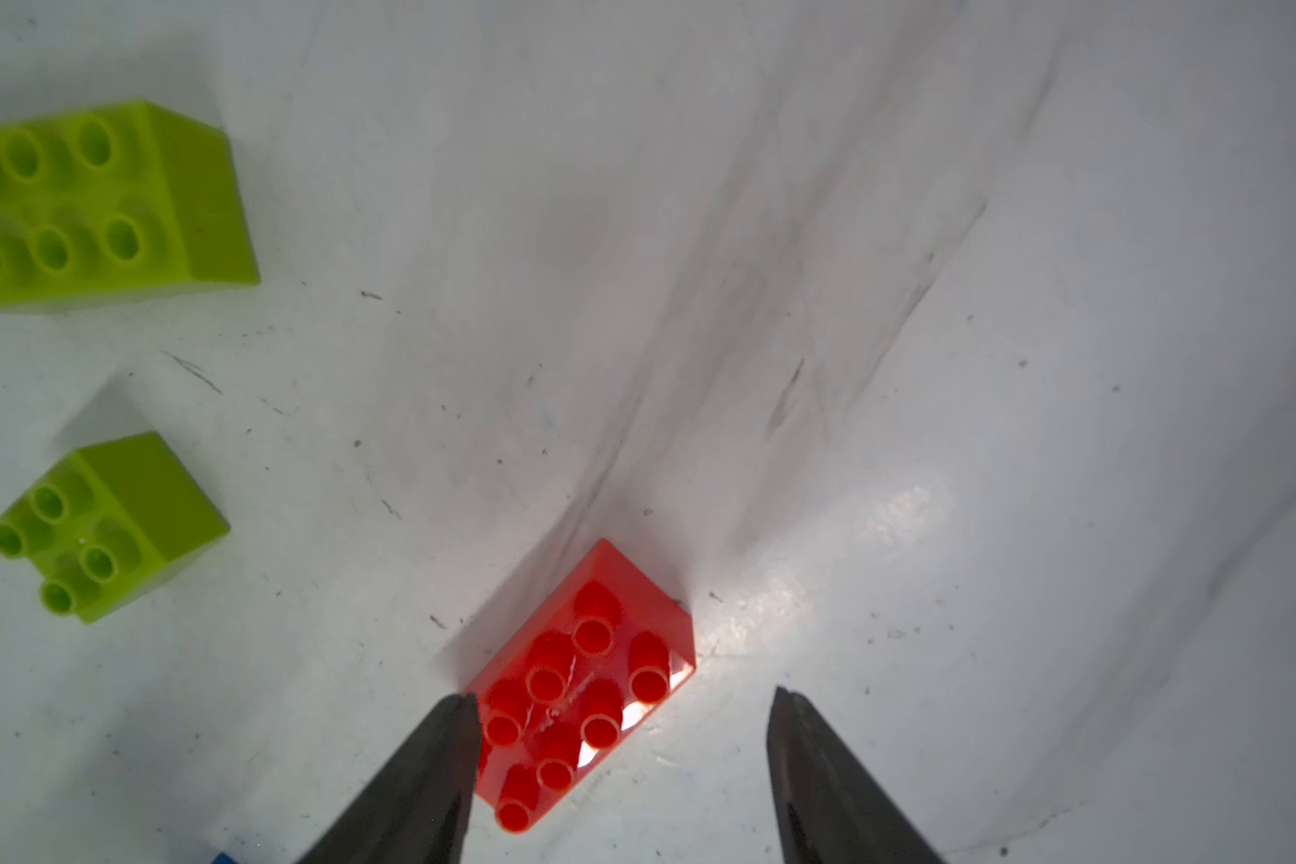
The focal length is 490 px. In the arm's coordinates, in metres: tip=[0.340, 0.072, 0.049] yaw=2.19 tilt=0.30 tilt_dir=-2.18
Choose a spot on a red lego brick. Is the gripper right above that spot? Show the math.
Red lego brick: pixel (581, 688)
Where the gripper would land: (633, 666)
Gap right in the picture ≈ -0.013 m
Gap up in the picture ≈ -0.008 m
Picture right, in the arm's axes = (cos(yaw), sin(yaw)) = (cos(2.19), sin(2.19)) = (-0.580, 0.814)
Picture up, in the arm's axes = (-sin(yaw), cos(yaw)) = (-0.814, -0.580)
Move = gap right × picture right + gap up × picture up = -0.013 × (-0.580, 0.814) + (-0.008) × (-0.814, -0.580) = (0.014, -0.006) m
New position = tip + move = (0.340, 0.072) + (0.014, -0.006) = (0.354, 0.066) m
Distance to move = √(0.014² + (-0.006)²) = 0.015 m
Lined up (within 0.02 m)? 0.015 < 0.02, so yes
